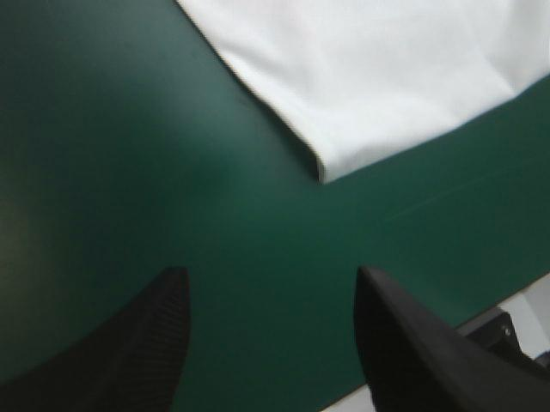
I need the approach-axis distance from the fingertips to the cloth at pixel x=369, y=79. Approx. 13.5 cm
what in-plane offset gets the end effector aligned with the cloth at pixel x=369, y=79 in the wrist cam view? 5.3 cm right / 4.4 cm up
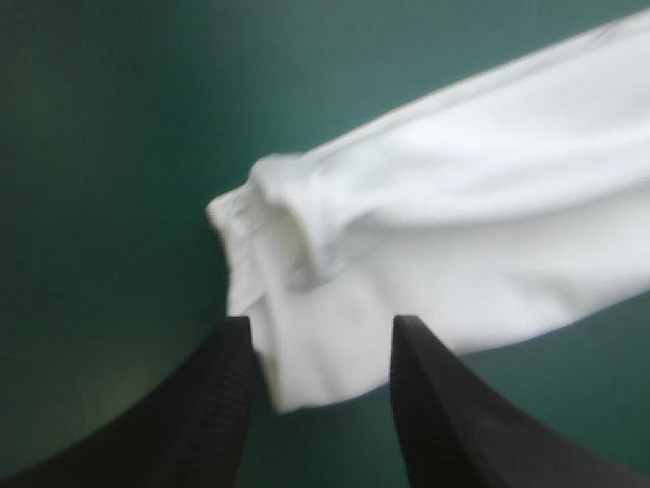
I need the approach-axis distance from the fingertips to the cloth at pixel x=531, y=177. Approx. 13.2 cm
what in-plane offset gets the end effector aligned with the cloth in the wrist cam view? 10.1 cm right / 0.5 cm up
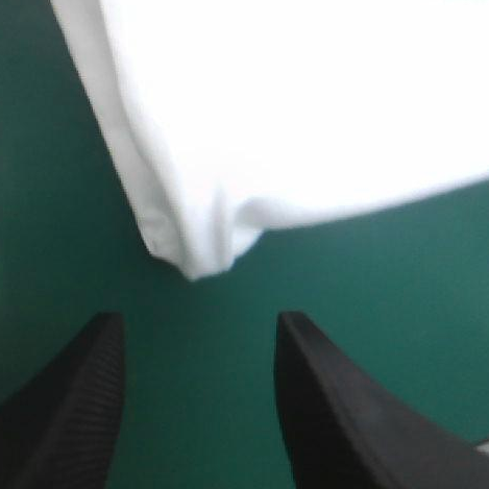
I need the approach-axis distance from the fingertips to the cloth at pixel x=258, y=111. Approx. 4.3 cm
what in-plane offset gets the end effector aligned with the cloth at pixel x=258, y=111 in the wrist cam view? 1.5 cm right / 4.8 cm up
